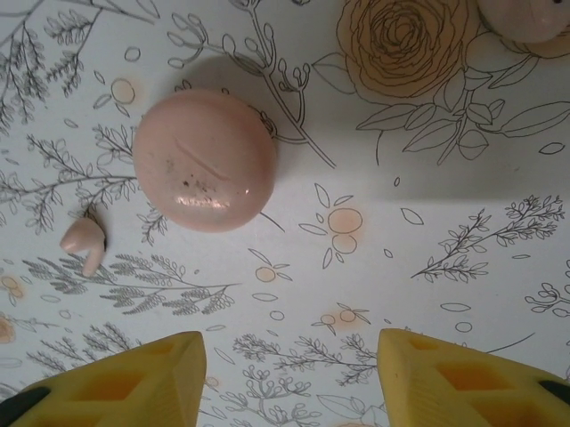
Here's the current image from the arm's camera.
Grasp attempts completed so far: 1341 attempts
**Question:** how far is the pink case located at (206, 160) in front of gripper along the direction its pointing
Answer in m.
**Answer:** The pink case located at (206, 160): 0.036 m.

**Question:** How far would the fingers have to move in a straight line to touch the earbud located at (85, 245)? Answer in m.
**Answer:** The gap is 0.104 m.

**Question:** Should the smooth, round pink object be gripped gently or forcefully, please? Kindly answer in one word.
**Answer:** Gently

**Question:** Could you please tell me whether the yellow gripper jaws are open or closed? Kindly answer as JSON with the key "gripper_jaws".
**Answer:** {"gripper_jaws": "open"}

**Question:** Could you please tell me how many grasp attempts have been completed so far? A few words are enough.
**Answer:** 1341 attempts

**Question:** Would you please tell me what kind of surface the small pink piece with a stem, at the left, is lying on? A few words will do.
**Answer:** a white plant-patterned surface

